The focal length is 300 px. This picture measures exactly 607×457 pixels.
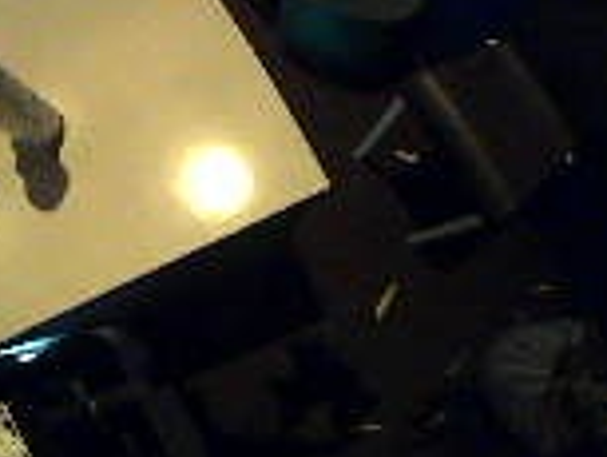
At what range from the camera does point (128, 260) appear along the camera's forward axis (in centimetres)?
24.4

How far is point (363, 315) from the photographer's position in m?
1.078

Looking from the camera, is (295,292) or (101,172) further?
(295,292)

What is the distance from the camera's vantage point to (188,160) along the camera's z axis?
0.872ft

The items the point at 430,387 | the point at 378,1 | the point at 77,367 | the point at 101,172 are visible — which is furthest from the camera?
the point at 430,387

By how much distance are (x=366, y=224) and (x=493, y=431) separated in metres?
1.123

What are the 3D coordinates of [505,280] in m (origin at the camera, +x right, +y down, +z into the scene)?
(0.902, 0.222, 1.186)

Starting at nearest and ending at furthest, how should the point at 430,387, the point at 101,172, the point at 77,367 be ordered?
the point at 101,172
the point at 77,367
the point at 430,387

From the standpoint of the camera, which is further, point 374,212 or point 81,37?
point 374,212

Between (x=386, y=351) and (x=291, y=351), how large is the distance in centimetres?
36.1

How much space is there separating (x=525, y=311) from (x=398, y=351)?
673 mm

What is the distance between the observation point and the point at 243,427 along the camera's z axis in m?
0.948

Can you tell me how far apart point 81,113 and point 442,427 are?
147.9 cm

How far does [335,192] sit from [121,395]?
96.1 cm

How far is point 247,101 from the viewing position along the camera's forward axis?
28.3cm

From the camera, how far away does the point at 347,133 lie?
1189 millimetres

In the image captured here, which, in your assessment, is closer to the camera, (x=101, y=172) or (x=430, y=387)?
(x=101, y=172)

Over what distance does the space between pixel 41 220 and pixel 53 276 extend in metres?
0.062

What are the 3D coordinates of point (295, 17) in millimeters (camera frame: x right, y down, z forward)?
(-8, -785, 975)

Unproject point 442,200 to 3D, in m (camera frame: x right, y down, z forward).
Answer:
(0.579, -0.114, 1.195)

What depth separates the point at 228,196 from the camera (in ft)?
0.869

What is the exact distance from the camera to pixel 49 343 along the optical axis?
0.549m

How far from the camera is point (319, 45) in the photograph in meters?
1.037
